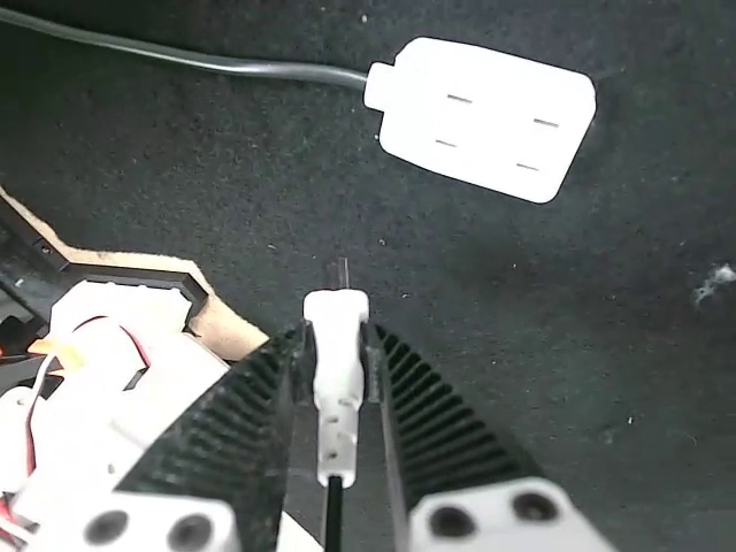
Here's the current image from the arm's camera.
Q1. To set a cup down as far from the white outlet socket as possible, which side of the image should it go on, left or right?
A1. left

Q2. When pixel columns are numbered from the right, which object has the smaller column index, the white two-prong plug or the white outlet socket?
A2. the white outlet socket

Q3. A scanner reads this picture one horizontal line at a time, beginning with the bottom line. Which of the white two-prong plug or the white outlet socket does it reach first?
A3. the white two-prong plug

